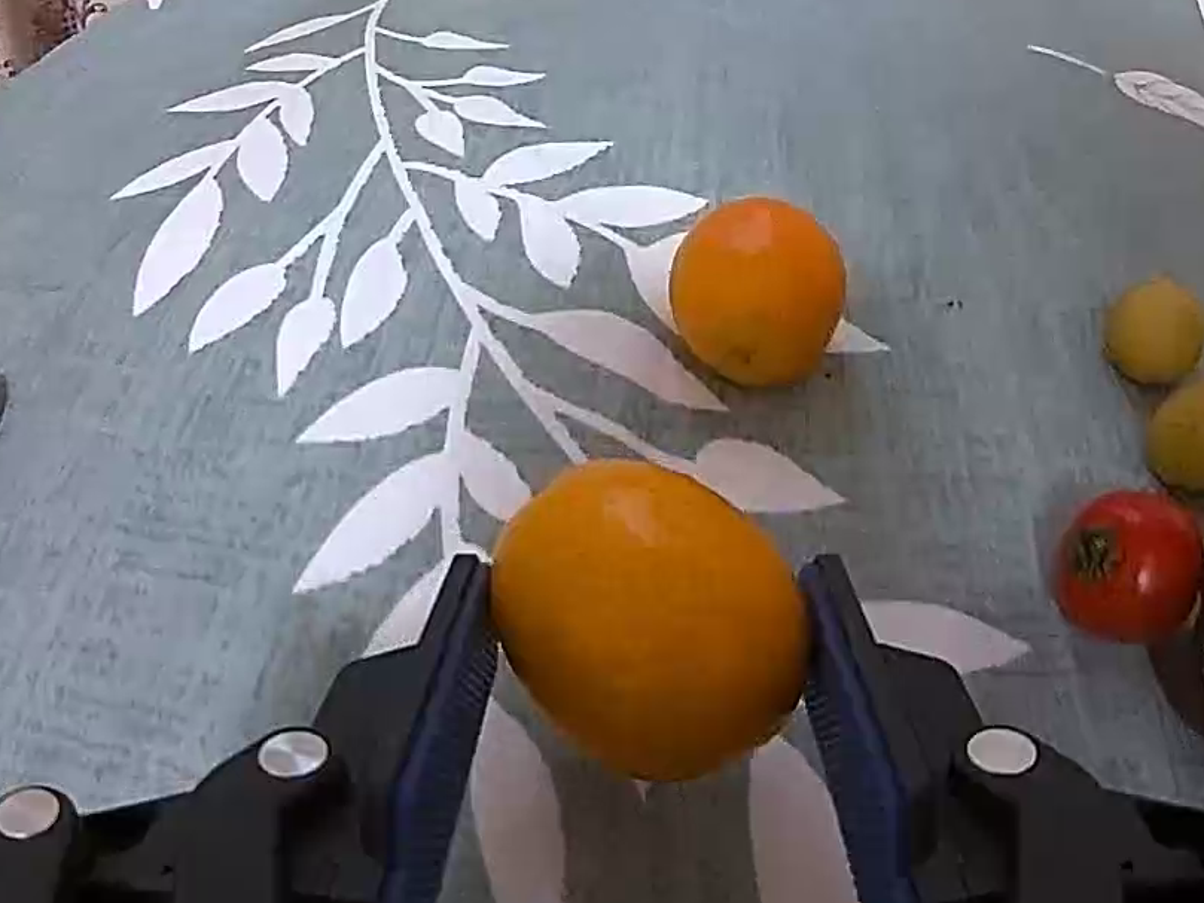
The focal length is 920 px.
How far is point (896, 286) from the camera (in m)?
0.220
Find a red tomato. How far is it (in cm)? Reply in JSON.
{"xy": [1133, 549], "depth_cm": 13.8}
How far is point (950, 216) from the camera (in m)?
0.243
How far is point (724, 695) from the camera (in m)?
0.102
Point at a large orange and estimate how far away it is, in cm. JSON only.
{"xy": [645, 610], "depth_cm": 10.2}
